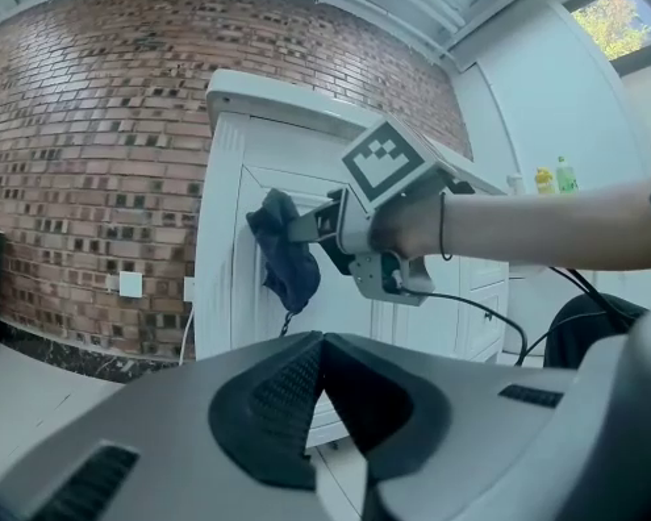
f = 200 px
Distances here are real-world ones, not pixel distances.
(1) Tell me the distance between the point at 155,295 and the point at 288,380.
Solution: 82 cm.
(2) Give me the range from the camera to the point at 288,380.
Solution: 8 cm.
(3) Depth reading at the point at 155,295?
Solution: 61 cm.
